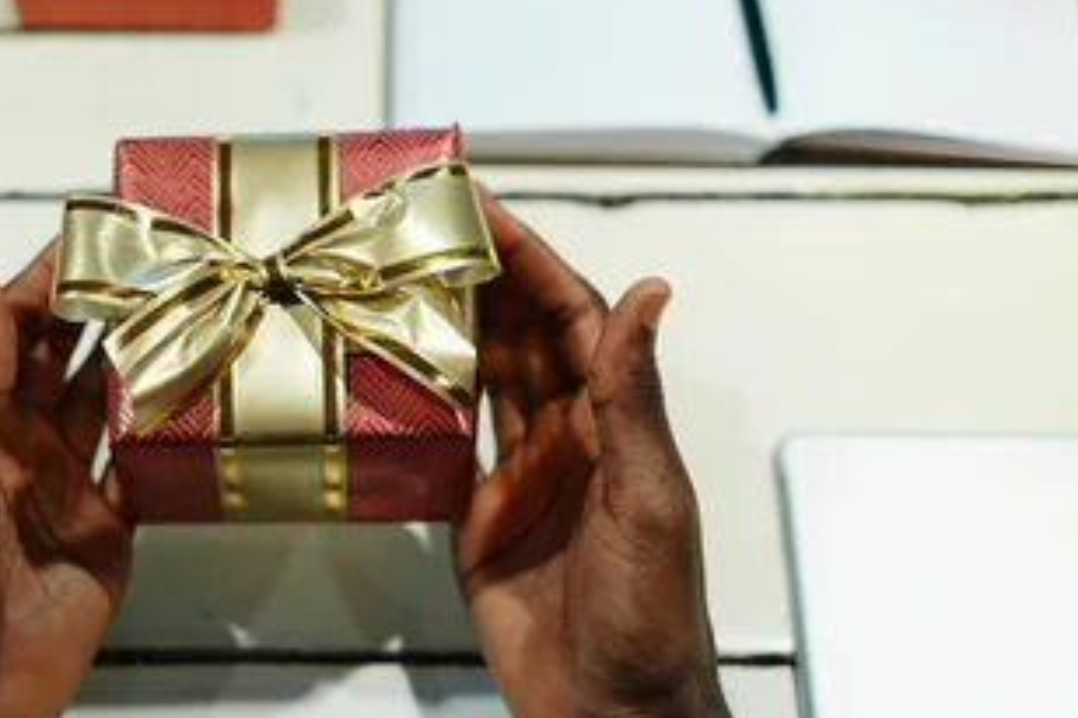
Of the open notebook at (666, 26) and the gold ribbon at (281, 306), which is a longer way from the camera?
open notebook
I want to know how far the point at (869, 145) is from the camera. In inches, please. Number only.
30.8
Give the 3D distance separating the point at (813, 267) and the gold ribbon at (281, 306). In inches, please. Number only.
10.0
